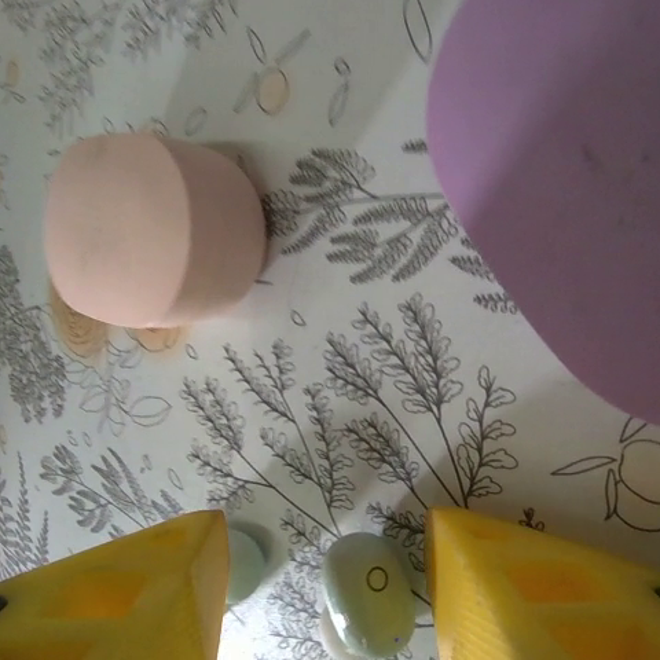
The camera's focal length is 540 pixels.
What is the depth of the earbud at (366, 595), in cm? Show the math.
Actual size ≈ 1.6 cm
Edges: (326, 606), (410, 585)
Size in the image = sqrt((410 - 326)^2 + (606 - 585)^2) = 87 px
Distance = focal length * actual size / size in the image = 540 * 1.6 / 87 = 9.9 cm
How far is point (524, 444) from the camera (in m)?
0.086
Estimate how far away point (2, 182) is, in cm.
20.4
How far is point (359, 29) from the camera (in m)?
0.100
